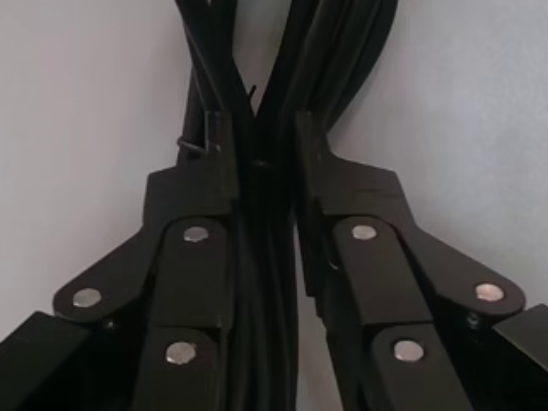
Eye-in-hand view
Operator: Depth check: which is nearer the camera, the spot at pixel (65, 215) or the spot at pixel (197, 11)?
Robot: spot at pixel (197, 11)
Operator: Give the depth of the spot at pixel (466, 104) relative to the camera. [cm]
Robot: 17.4
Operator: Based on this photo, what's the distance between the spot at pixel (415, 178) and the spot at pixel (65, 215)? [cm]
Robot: 8.6
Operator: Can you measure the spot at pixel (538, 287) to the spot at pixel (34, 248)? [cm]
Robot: 12.1
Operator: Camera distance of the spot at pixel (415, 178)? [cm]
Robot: 17.3
